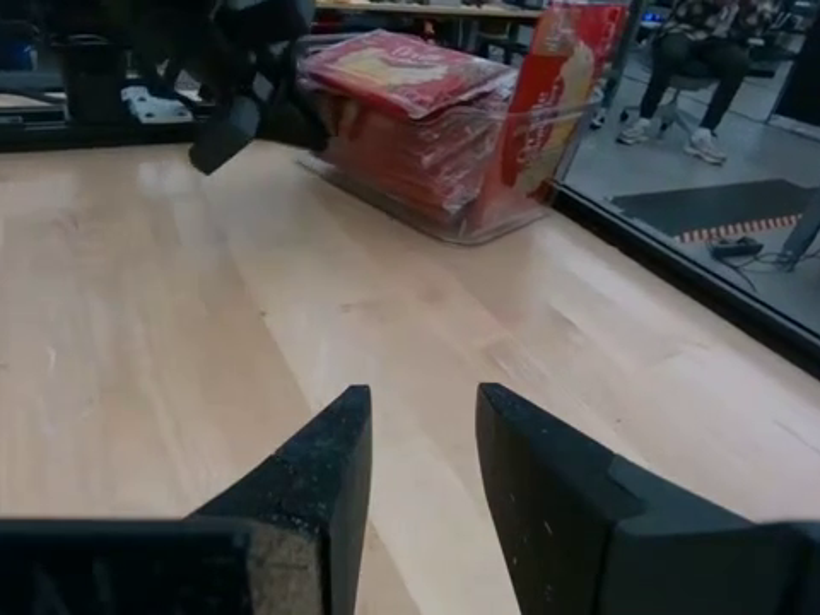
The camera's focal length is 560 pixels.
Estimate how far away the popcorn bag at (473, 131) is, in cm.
42.5
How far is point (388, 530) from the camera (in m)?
0.224
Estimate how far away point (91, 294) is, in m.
0.332
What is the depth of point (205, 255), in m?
0.382
